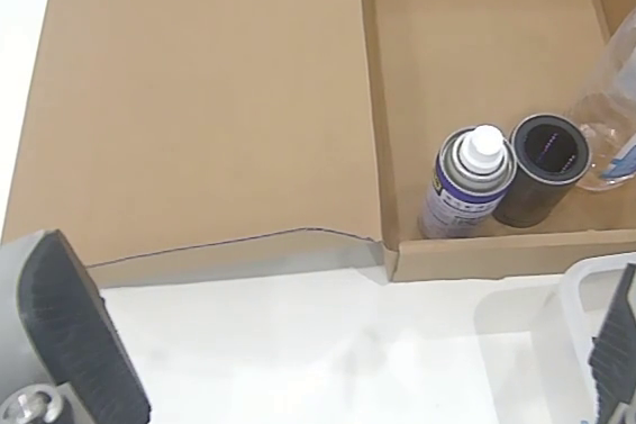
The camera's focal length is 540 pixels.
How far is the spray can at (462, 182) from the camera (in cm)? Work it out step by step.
Real size ≈ 4.0 cm
Opposite edges: (434, 174), (504, 194)
Size in pixels = √((504 − 434)² + (194 − 174)²) = 73 px
Depth = focal length × real size / size in pixels = 540 × 4.0 / 73 = 29.6 cm
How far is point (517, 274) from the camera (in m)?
0.370
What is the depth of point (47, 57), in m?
0.432
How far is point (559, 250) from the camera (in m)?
0.320
